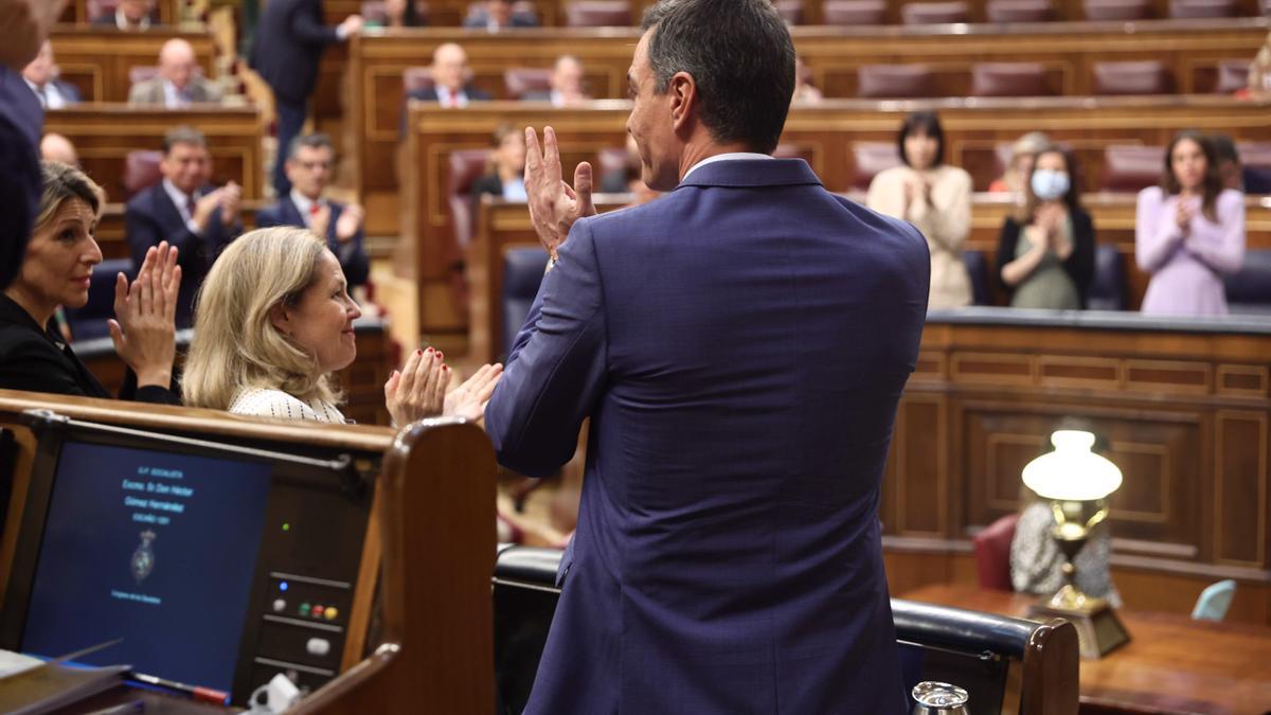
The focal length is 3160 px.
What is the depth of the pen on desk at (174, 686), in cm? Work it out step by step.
Opposite edges: (129, 677), (230, 700)
True size ≈ 9.4 cm
Size in pixels = sqrt((230 - 129)^2 + (700 - 677)^2) = 104 px
Distance = focal length * true size / size in pixels = 3160 * 9.4 / 104 = 285.6 cm
